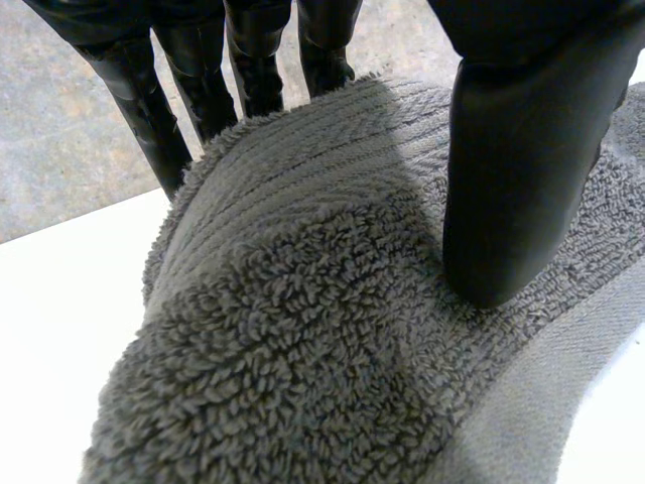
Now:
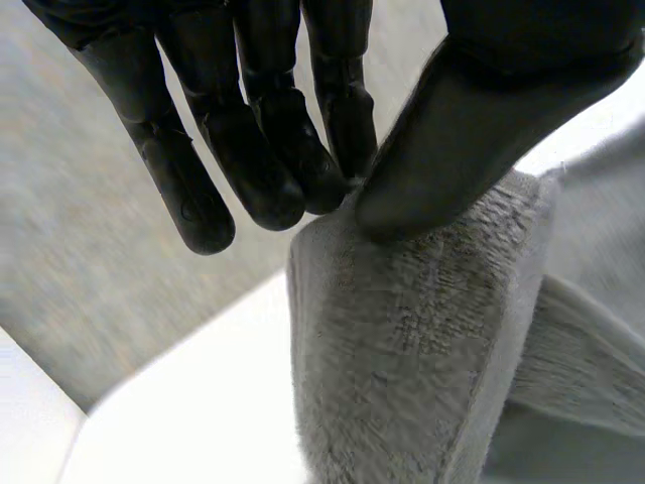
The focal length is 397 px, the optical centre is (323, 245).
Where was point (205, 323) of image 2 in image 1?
[101, 206]
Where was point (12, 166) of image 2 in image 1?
out of view
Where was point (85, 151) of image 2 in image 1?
out of view
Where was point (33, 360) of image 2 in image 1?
out of view
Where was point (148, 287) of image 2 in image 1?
[38, 148]
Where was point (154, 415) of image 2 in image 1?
[7, 279]
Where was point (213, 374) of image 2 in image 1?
[89, 248]
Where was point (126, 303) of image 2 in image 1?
[6, 157]
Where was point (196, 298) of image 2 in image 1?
[95, 176]
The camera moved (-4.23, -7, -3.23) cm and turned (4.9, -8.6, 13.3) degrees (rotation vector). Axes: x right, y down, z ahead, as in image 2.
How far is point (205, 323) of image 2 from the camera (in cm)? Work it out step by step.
Match in image 1: (101, 206)
Lens distortion: small
With the camera's turn undone = (101, 206) rotated by (-4.9, 8.6, -13.3) degrees = (174, 283)
Shift in y = 283 - 323 = -40 px
Pixels from centre = 283 - 245 = 38 px
Depth = (focal length · move down - pixels from centre · move ahead) / shift = (397 · (-7) - 38 · (-3.23)) / (-40) = (-2779 - (-122.74)) / (-40) = -2656.26 / (-40) = 66.4 cm
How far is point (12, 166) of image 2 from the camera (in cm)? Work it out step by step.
Match in image 1: out of view, so can't triangulate
Depth ≈ 55.5 cm
